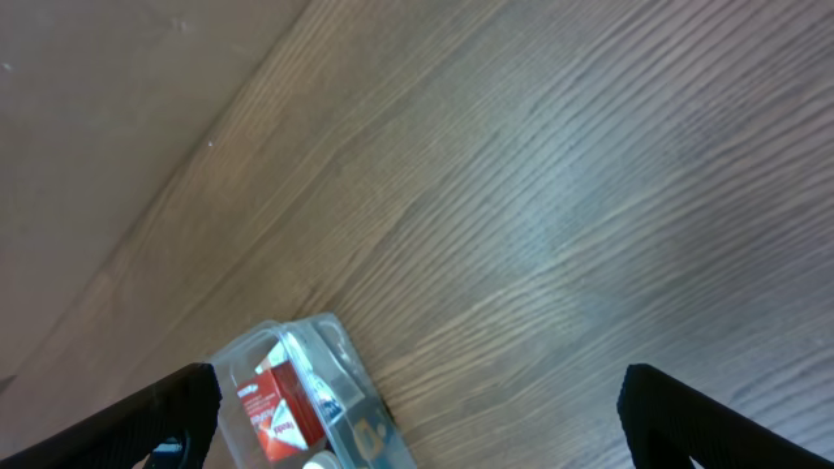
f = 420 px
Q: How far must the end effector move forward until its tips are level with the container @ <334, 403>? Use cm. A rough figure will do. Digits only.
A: 25
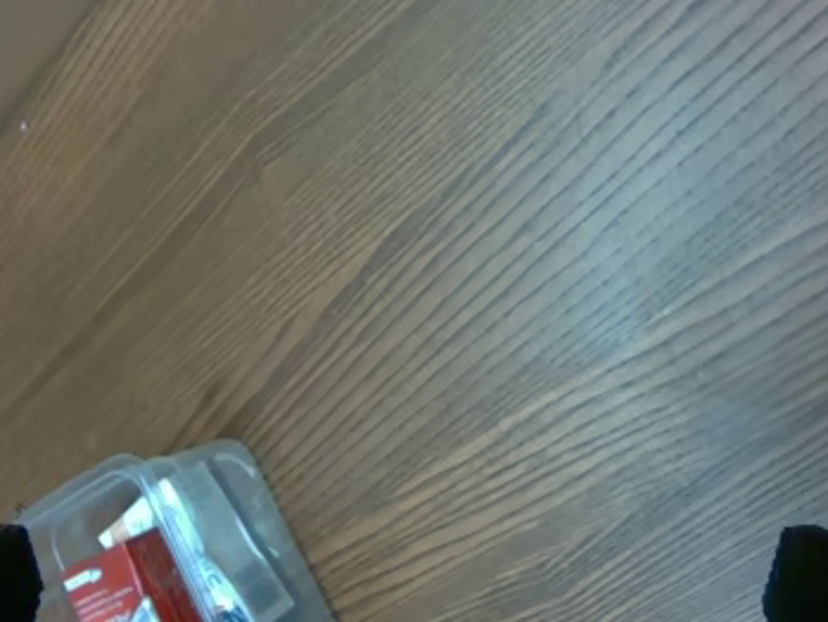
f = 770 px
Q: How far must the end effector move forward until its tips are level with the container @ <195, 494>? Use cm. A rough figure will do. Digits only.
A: 28
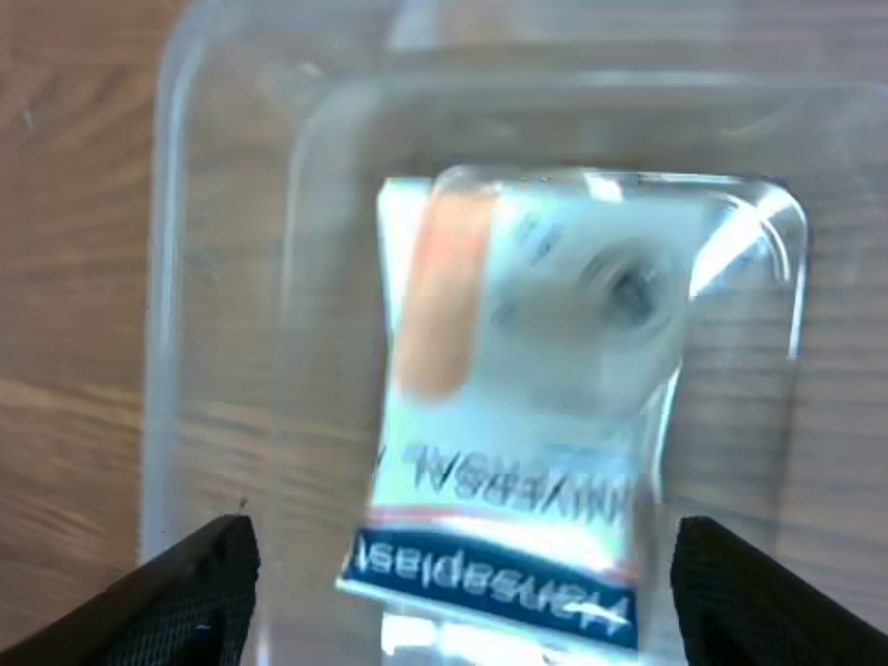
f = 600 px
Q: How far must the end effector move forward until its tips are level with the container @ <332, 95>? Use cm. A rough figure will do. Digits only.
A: 14
